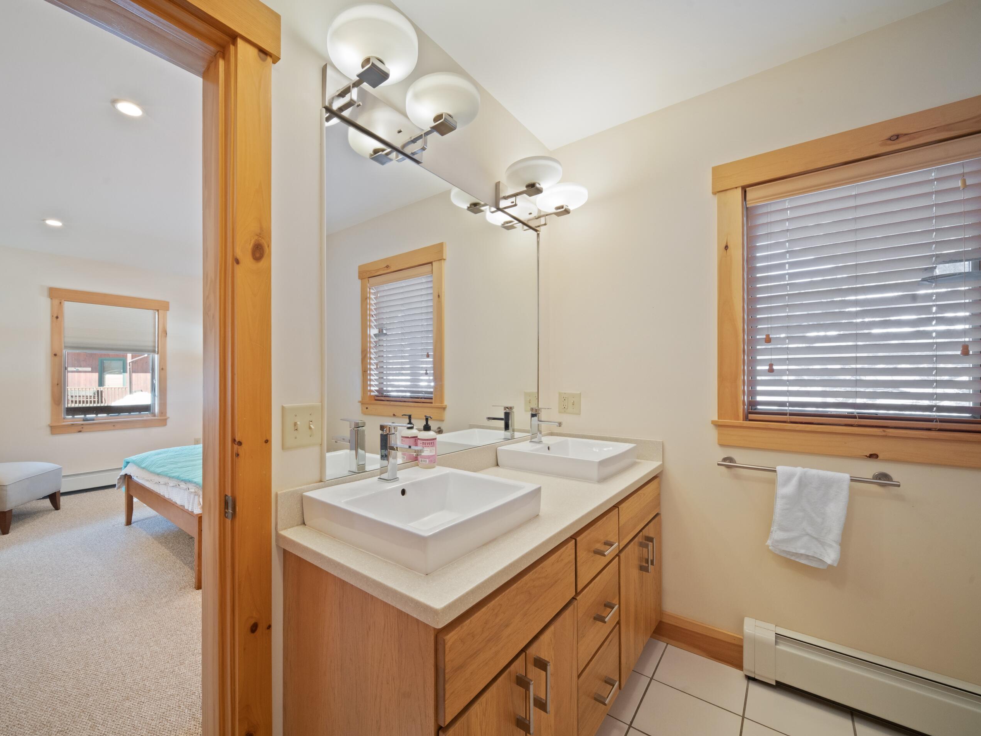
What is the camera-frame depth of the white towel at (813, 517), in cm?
148.3
